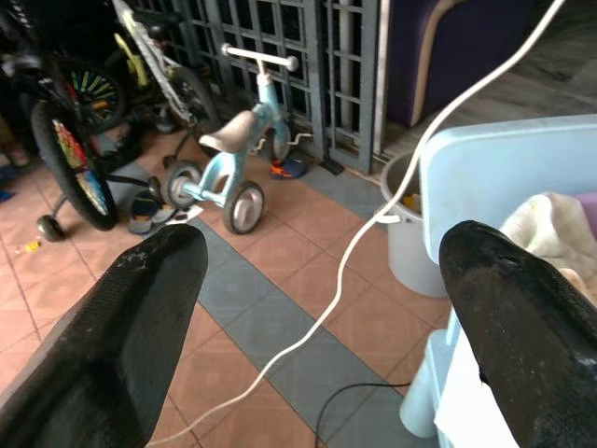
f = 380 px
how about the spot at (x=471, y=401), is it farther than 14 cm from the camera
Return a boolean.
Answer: true
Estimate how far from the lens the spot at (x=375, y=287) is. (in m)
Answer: 1.014 m
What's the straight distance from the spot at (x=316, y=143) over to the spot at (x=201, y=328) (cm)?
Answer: 75.2 cm
